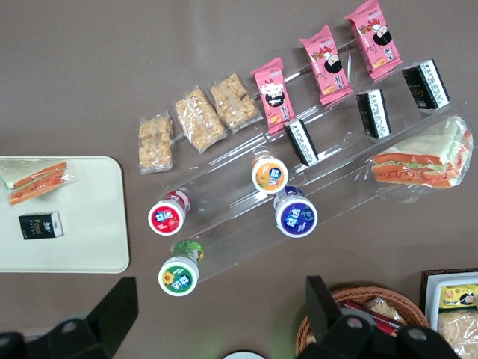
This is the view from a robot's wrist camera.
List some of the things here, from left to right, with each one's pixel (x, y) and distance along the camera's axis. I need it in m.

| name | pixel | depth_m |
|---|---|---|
| wrapped sandwich | [24, 179] | 0.530 |
| white tray | [91, 208] | 0.626 |
| packaged rice cracker | [155, 133] | 0.558 |
| packaged rice cracker | [199, 120] | 0.549 |
| clear acrylic display stand | [226, 207] | 0.621 |
| packaged rice cracker | [235, 105] | 0.534 |
| pink snack package | [269, 79] | 0.505 |
| pink snack package | [331, 81] | 0.504 |
| pink snack package | [370, 29] | 0.490 |
| brown wicker basket | [408, 310] | 0.610 |
| wrapped sandwich | [440, 155] | 0.341 |
| packaged rice cracker | [458, 310] | 0.618 |

